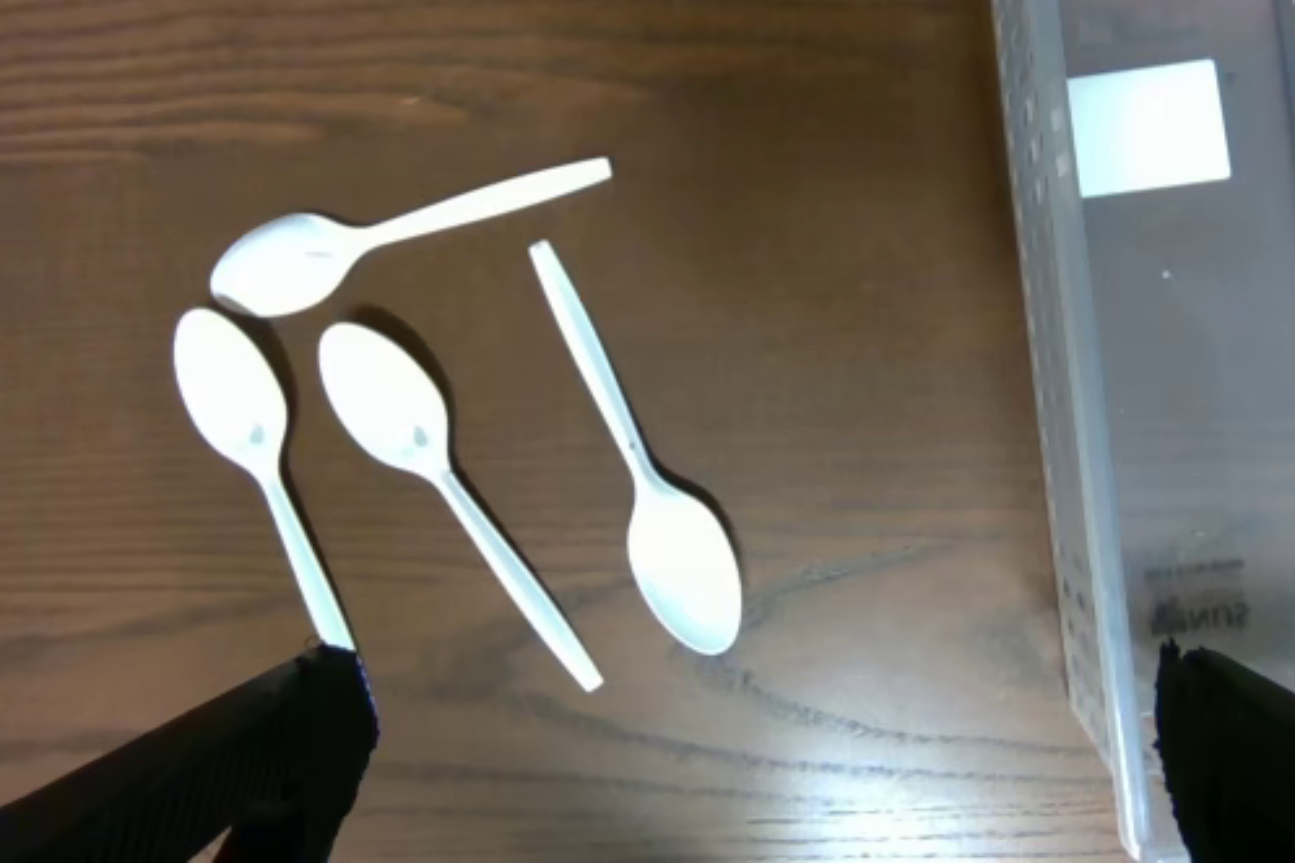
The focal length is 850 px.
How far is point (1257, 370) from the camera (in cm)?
30.8
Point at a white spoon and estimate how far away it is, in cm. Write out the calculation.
Position in the image: (230, 383)
Edges: (190, 311), (350, 631)
Span in pixels = sqrt((350 - 190)^2 + (631 - 311)^2) = 358 px
Real span: about 14.0 cm
Distance = focal length * real span / span in pixels = 850 * 14.0 / 358 = 33.2 cm
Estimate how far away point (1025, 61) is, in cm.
25.6
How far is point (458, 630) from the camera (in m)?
0.327
